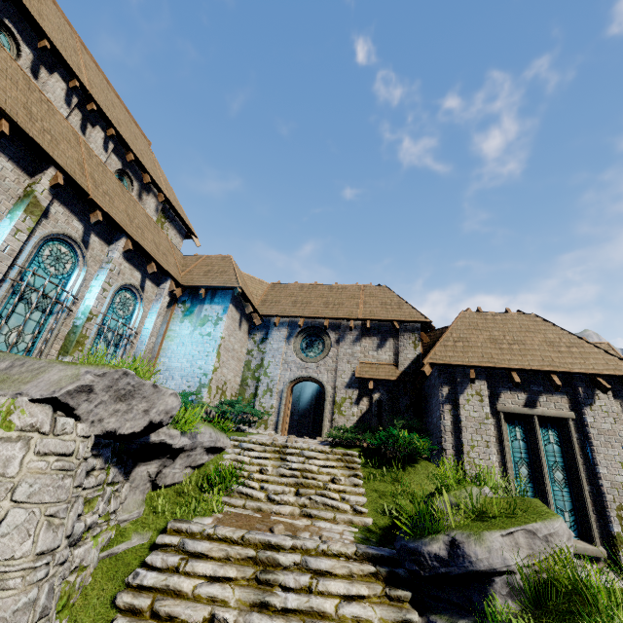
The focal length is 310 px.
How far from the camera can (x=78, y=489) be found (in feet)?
14.6

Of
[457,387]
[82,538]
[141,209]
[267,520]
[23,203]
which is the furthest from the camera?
[141,209]

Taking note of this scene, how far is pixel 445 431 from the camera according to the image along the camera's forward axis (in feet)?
35.4

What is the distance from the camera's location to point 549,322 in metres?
13.1

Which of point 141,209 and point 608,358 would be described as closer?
point 608,358

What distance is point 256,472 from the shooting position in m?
9.43

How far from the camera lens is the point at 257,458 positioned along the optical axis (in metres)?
10.1

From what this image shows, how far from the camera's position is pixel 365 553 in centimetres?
620

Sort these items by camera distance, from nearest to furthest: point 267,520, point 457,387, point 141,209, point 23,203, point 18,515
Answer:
point 18,515, point 267,520, point 23,203, point 457,387, point 141,209

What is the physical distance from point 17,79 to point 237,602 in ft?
47.0

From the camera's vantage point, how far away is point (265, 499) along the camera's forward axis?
825 centimetres

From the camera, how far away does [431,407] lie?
41.4 feet

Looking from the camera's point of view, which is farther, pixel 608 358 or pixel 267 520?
pixel 608 358

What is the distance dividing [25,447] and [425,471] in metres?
10.2

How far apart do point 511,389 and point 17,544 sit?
1287cm

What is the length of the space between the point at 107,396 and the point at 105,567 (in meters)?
3.11

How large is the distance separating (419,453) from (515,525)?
4.96 m

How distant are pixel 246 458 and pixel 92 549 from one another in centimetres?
490

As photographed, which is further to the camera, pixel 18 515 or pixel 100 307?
pixel 100 307

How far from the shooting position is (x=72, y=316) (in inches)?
397

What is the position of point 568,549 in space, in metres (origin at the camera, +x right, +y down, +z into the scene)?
(4.23, 3.92, 5.13)

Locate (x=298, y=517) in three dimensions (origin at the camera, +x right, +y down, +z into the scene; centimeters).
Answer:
(-33, 512, 775)

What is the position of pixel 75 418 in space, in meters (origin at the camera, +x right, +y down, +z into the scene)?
(-3.50, 1.58, 4.62)
